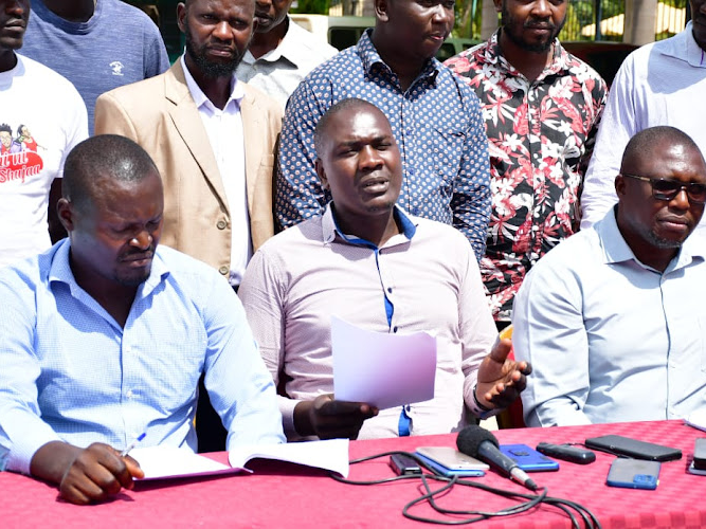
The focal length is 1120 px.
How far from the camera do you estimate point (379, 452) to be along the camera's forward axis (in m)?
2.94

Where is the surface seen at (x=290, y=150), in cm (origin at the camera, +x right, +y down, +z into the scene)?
(-24, -43, 426)

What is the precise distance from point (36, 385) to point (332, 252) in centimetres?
120

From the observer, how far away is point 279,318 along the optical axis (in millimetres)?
3828

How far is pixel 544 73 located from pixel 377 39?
0.78m

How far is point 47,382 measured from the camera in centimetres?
307

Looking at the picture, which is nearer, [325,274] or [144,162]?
[144,162]

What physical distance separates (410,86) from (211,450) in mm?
1640

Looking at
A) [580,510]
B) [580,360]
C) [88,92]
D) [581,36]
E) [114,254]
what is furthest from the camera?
[581,36]

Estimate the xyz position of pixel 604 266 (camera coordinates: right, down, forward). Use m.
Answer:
(0.86, 0.01, 3.80)

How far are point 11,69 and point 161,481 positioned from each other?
1.97 metres

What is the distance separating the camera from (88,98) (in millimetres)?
4531

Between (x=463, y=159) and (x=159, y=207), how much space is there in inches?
67.7

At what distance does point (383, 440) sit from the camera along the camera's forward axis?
304 centimetres

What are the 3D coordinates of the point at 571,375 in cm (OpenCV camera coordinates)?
(72, 36, 367)

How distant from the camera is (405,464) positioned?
2.78 m

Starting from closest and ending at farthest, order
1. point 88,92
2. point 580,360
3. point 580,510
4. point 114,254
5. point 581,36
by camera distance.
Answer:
point 580,510, point 114,254, point 580,360, point 88,92, point 581,36

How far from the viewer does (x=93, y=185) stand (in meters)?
3.12

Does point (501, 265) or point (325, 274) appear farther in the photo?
point (501, 265)

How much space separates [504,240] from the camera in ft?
15.5

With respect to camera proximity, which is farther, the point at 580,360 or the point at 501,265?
the point at 501,265

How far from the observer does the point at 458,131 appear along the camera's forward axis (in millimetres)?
4470

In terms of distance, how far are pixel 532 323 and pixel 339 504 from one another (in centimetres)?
140
